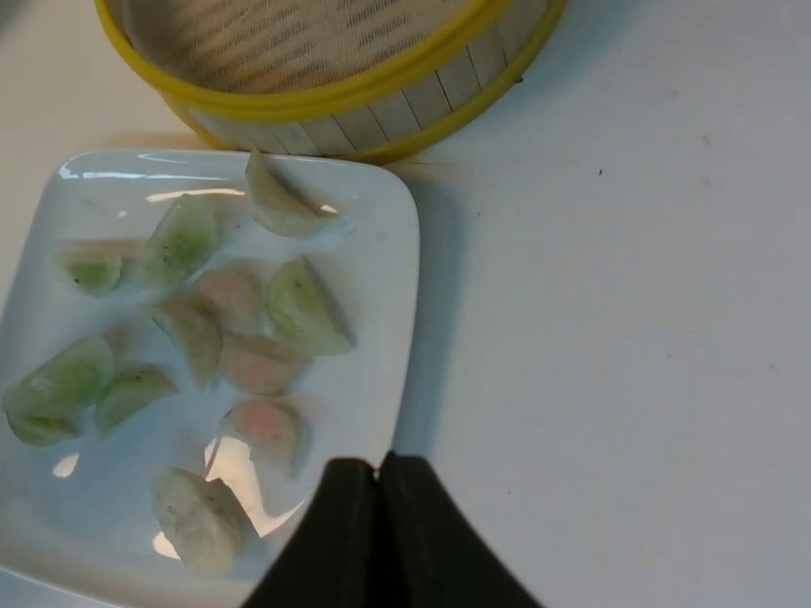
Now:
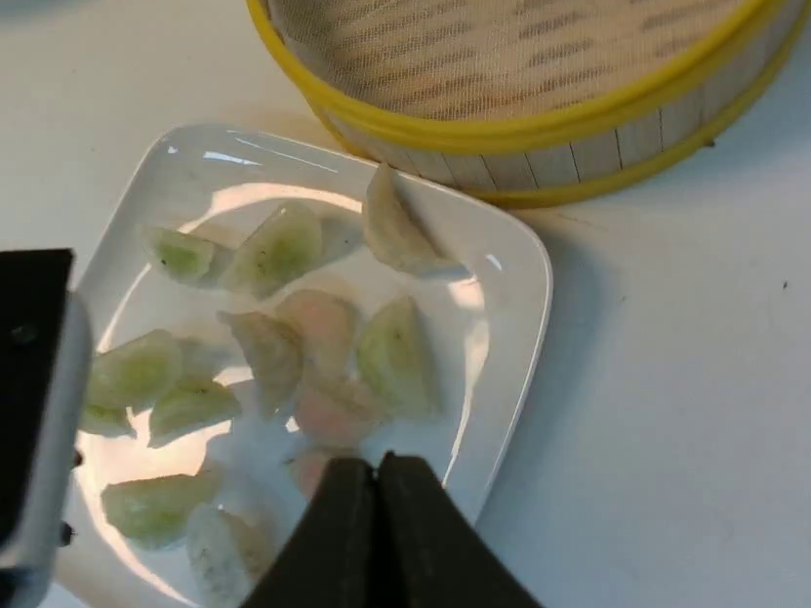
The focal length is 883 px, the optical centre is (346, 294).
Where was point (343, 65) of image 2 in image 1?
[205, 76]
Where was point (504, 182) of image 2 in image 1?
[358, 140]
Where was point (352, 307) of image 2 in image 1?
[254, 276]
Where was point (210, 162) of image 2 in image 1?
[102, 183]
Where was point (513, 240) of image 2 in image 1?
[378, 185]
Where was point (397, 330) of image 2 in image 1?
[296, 279]
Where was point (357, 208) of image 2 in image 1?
[241, 192]
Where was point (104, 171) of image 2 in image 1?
[6, 218]
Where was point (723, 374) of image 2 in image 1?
[569, 254]
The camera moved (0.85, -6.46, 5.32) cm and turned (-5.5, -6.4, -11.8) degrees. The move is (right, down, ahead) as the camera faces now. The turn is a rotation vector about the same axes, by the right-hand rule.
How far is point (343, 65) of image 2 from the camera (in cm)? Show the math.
Match in image 1: (205, 76)
Lens distortion: small
With the camera's turn undone = (205, 76) rotated by (5.5, 6.4, 11.8) degrees = (359, -28)
Disparity in y = -28 - 65 = -93 px
Pixels from centre = -28 - 294 = -322 px
Depth = (focal length * move down - pixels from centre * move ahead) / disparity = (883 * (-6.46) - (-322) * 5.32) / (-93) = (-5704.18 - (-1713.04)) / (-93) = -3991.14 / (-93) = 42.9 cm
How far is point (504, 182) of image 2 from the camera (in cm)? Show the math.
Match in image 1: (358, 140)
Lens distortion: small
With the camera's turn undone = (358, 140) rotated by (5.5, 6.4, 11.8) degrees = (499, 66)
Disparity in y = 66 - 182 = -116 px
Pixels from centre = 66 - 294 = -228 px
Depth = (focal length * move down - pixels from centre * move ahead) / disparity = (883 * (-6.46) - (-228) * 5.32) / (-116) = (-5704.18 - (-1212.96)) / (-116) = -4491.22 / (-116) = 38.7 cm
